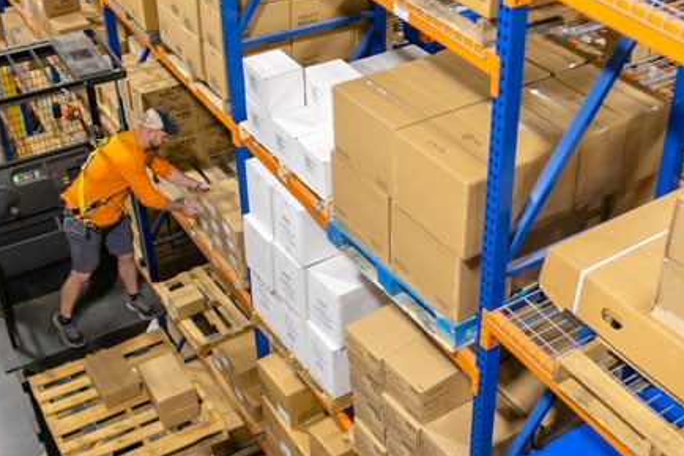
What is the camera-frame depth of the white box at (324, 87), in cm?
444.5
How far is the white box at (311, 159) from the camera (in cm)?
419.5
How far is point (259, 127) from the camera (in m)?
4.676
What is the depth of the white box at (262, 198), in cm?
494.1
